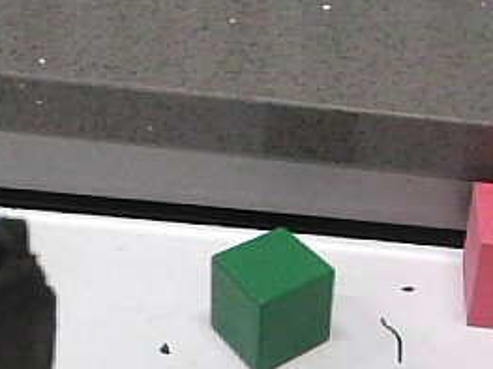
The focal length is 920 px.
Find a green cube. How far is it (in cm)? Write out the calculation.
Position in the image: (270, 281)
Opposite edges: (213, 327), (331, 268)
Size in pixels = √((331 − 213)² + (327 − 268)²) = 132 px
Physical size ≈ 7.4 cm
Depth = focal length × physical size ÷ size in pixels = 920 × 7.4 ÷ 132 = 51.6 cm
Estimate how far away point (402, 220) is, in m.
0.59
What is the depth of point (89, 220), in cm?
58.2
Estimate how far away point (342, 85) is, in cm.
57.6
